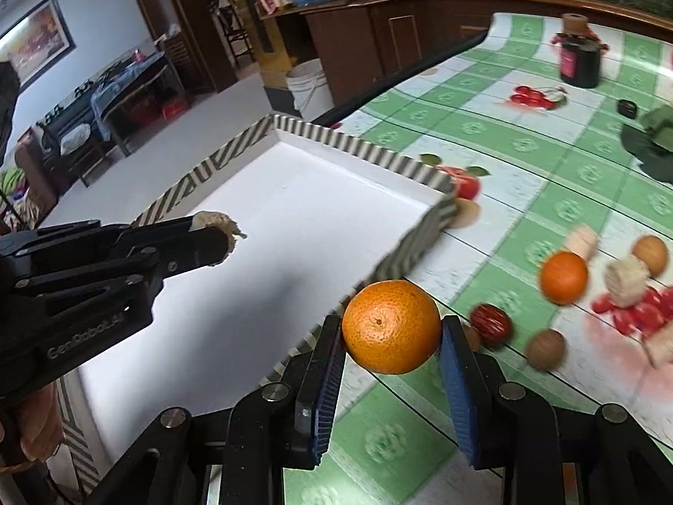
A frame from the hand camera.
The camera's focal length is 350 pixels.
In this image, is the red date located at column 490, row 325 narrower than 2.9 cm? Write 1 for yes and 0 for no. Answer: 1
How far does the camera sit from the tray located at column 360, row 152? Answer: 28.0 cm
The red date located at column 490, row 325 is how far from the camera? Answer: 17.3 cm
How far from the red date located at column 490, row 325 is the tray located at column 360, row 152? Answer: 17.6 cm
